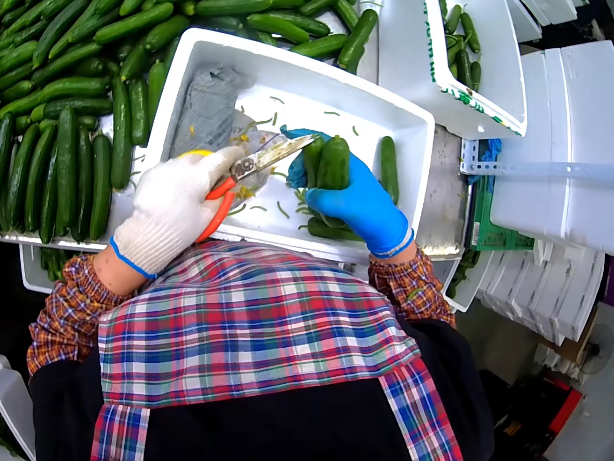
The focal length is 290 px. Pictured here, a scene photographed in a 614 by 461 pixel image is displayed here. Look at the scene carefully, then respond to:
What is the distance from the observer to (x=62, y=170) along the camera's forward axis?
0.303m

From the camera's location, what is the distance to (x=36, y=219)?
0.311 m

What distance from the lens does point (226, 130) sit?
38.3 cm

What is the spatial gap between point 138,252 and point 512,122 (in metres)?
0.643

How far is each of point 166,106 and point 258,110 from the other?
0.175 metres

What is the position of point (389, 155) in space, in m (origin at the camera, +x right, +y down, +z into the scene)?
(0.157, -0.136, 0.507)

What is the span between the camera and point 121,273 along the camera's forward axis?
0.766ft

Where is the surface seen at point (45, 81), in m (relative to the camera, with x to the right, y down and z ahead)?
(-0.409, -0.241, 0.266)

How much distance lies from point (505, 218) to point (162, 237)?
693 millimetres

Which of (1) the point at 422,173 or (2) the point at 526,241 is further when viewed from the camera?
(2) the point at 526,241

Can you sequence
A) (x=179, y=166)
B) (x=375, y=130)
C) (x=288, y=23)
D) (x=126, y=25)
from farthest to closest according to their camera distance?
(x=375, y=130) → (x=288, y=23) → (x=126, y=25) → (x=179, y=166)

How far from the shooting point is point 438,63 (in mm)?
358

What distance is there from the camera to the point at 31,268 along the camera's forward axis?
2.183 feet

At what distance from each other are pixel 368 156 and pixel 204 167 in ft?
1.158

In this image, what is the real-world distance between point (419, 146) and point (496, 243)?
0.453 meters

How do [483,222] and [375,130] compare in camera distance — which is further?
[483,222]

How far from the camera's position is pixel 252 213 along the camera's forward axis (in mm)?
457

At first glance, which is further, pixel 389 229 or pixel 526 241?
pixel 526 241

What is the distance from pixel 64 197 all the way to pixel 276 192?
346 mm

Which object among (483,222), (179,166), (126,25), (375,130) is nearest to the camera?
(179,166)

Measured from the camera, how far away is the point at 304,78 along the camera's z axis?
387 mm

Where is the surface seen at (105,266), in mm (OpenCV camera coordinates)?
(-198, 38, 233)

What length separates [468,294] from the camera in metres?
1.286
